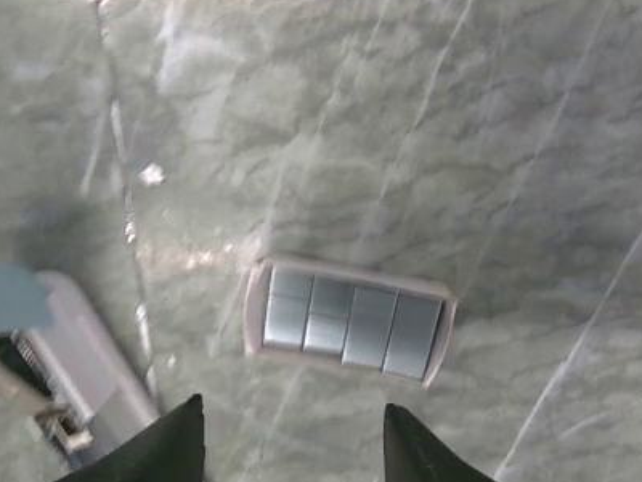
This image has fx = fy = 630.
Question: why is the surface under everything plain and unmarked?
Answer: It isn't plain; it has a streaky, marbled look with pale lines running across it.

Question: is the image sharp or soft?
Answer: It's soft, with fine detail looking a bit blurred.

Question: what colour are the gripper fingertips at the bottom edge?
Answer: They're black, or very close to it.

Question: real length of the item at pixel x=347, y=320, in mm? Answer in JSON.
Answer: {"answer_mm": 64}

